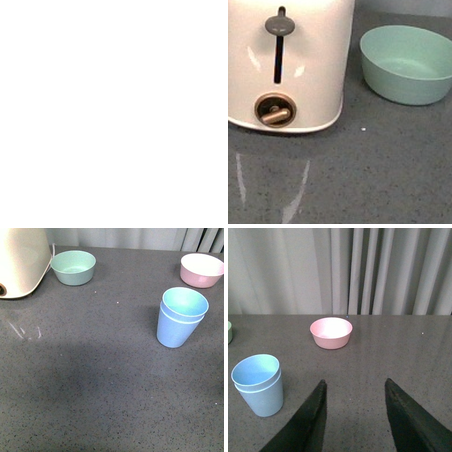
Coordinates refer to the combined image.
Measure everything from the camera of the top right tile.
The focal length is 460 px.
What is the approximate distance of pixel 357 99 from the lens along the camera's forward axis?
539mm

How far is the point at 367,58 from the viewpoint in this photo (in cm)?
52.3

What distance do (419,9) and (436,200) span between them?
0.401 m

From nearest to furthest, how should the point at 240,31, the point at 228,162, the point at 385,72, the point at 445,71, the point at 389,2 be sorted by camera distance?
1. the point at 240,31
2. the point at 228,162
3. the point at 385,72
4. the point at 445,71
5. the point at 389,2

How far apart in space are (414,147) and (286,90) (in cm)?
14.8

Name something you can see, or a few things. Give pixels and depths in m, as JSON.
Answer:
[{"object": "toaster", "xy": [285, 42], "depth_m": 0.387}]

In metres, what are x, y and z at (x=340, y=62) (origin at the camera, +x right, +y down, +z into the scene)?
(0.000, -0.045, 0.427)

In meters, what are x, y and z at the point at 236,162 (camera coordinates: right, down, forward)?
(-0.097, 0.047, 0.430)

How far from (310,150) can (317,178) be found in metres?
0.037

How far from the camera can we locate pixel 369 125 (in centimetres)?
50.5

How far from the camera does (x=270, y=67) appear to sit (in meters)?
0.404

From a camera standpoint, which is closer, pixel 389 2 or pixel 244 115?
pixel 244 115

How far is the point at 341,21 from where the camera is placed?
1.306 feet

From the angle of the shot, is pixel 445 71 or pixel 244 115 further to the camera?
pixel 445 71

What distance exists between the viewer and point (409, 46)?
0.610m

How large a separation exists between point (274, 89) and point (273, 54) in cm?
3.6

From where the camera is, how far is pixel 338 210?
405 mm

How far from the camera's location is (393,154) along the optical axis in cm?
47.3
